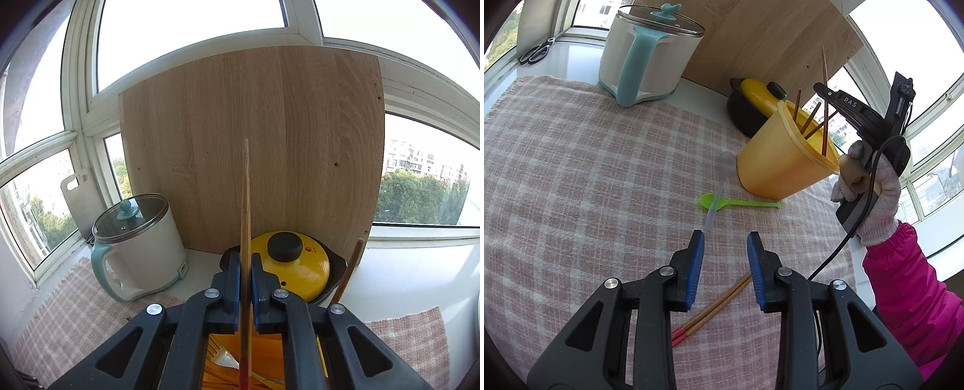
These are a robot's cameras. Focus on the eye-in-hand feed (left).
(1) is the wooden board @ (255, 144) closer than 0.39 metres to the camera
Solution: yes
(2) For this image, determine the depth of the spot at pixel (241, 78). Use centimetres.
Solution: It's roughly 24.8 centimetres from the lens.
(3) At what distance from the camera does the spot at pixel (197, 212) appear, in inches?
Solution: Approximately 15.2 inches.
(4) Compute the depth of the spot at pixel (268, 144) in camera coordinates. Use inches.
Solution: Roughly 11.3 inches from the viewpoint.
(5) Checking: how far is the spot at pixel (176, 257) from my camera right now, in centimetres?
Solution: It's 33.5 centimetres away.
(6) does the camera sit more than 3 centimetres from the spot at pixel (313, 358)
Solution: yes
